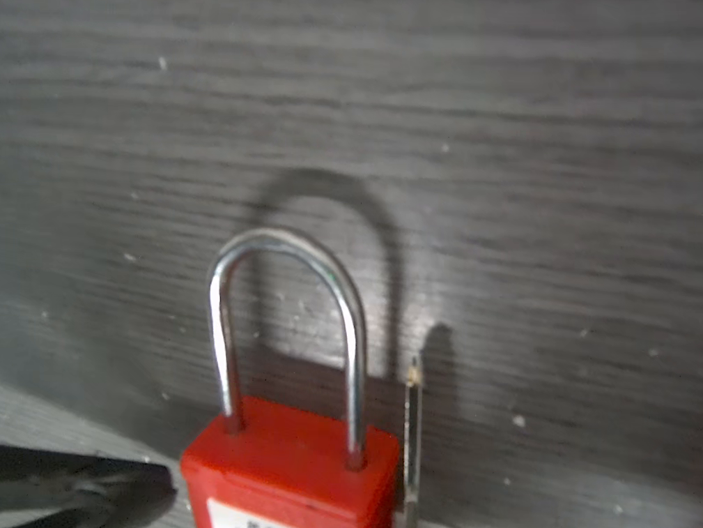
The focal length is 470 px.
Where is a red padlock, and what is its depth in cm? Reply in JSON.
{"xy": [290, 501], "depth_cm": 8.4}
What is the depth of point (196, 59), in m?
0.078
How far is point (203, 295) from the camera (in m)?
0.098
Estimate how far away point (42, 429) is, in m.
0.136
